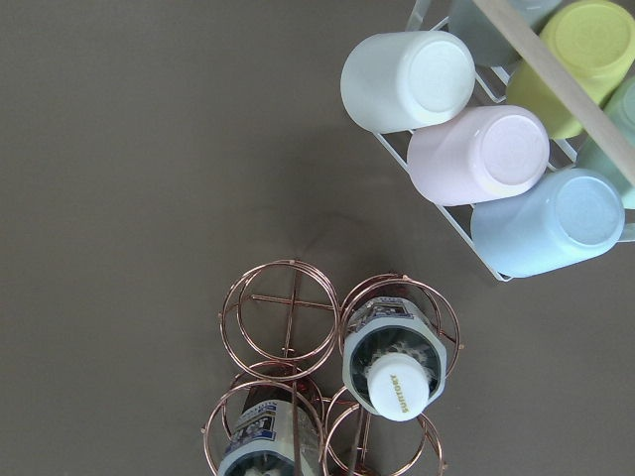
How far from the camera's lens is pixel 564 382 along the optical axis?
0.45 metres

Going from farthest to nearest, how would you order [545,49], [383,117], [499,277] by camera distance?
[499,277]
[383,117]
[545,49]

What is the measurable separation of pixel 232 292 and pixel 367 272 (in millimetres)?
134

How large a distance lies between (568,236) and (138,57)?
41.5 cm

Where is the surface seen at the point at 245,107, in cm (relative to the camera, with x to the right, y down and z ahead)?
(-7.2, -13.2, 45.6)

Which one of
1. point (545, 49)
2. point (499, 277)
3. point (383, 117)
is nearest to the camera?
point (545, 49)

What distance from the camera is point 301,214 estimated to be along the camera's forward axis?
0.46 m

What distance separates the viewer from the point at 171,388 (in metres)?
0.45

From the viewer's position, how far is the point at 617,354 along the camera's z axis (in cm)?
45.1

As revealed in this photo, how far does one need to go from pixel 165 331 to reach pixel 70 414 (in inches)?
4.87

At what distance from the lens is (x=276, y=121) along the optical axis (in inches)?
17.96

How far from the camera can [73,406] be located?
0.45 metres

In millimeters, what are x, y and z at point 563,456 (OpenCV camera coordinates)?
(240, 212, 450)

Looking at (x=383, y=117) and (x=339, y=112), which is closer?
(x=383, y=117)

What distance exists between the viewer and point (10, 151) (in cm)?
45.6

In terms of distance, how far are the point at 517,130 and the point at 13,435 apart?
52.7cm

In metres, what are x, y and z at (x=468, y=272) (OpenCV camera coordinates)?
(0.148, 0.031, 0.453)

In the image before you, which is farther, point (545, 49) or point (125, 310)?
point (125, 310)

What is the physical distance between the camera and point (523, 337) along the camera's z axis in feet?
1.48

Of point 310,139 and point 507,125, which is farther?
point 310,139

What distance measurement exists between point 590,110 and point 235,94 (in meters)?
0.31

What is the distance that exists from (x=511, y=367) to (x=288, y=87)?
13.85 inches

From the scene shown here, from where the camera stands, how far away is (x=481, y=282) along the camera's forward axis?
45.3 centimetres
